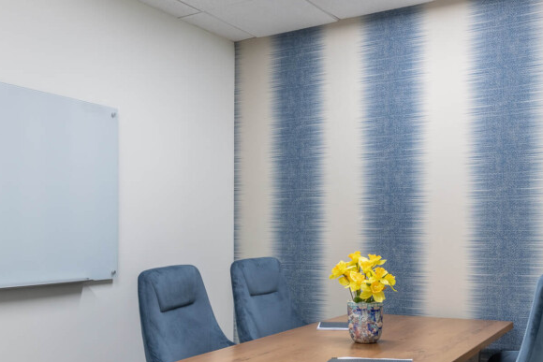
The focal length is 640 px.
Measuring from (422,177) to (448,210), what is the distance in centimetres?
26

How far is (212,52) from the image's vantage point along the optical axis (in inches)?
177

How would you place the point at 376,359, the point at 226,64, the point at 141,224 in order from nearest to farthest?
1. the point at 376,359
2. the point at 141,224
3. the point at 226,64

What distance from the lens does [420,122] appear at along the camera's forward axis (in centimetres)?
386

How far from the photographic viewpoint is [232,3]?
3.89 m

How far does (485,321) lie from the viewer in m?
3.44

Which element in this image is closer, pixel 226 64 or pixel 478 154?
pixel 478 154

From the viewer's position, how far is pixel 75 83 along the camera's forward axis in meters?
3.44

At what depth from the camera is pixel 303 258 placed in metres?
4.22

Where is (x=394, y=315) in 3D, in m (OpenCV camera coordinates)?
(0.75, 0.82, 3.77)

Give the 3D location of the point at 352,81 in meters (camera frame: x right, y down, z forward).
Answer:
(0.52, -0.62, 4.14)

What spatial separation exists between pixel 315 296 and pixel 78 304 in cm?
154

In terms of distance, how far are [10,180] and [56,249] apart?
419mm

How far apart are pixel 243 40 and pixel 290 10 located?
0.73 metres

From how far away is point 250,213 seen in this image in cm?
451

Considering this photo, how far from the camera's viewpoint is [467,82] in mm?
3717

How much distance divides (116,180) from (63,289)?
2.23 ft

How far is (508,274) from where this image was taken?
11.4 ft

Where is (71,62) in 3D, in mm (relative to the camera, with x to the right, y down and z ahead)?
(-1033, -605, 3438)

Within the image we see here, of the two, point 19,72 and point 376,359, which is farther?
point 19,72

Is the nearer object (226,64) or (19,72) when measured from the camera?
(19,72)

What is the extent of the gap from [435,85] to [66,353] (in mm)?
2570

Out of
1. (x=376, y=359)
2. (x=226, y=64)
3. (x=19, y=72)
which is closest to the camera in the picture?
(x=376, y=359)
